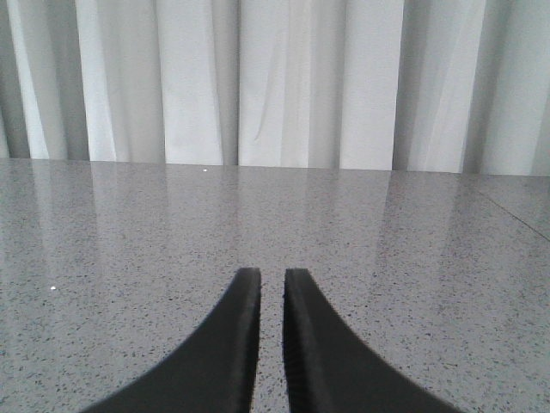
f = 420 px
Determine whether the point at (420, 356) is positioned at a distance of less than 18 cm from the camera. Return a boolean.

false

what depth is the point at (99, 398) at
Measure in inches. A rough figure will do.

10 in

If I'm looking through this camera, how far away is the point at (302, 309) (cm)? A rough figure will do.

9 cm

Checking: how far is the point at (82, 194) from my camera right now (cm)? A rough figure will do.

57 cm

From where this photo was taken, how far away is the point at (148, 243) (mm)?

443 mm

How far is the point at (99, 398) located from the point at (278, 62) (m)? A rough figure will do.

0.55 m

